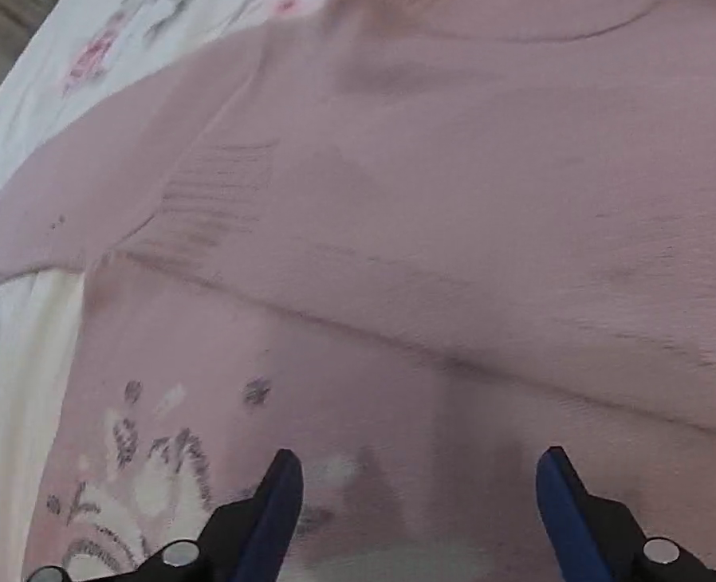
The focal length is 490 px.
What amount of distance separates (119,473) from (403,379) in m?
0.17

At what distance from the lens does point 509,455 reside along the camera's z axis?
0.14 meters

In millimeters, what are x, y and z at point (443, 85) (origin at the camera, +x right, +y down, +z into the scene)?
(36, -94, 206)

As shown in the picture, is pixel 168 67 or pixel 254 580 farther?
pixel 168 67

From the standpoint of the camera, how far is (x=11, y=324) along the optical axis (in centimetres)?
33.8

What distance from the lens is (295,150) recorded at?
236 mm

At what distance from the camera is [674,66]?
150 millimetres

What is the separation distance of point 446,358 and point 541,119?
0.10 meters

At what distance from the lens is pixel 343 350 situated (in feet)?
0.61

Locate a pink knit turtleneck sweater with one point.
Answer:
(499, 171)

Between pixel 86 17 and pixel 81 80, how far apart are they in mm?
197

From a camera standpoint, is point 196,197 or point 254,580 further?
point 196,197

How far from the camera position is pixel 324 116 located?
23.4 cm

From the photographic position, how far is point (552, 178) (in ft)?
0.54

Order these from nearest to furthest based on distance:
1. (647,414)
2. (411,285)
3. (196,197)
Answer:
(647,414), (411,285), (196,197)

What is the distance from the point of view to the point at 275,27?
11.25 inches

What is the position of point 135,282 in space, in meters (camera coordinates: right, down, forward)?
(-0.130, -0.007, 0.266)

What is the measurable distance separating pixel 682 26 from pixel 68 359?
1.260 ft
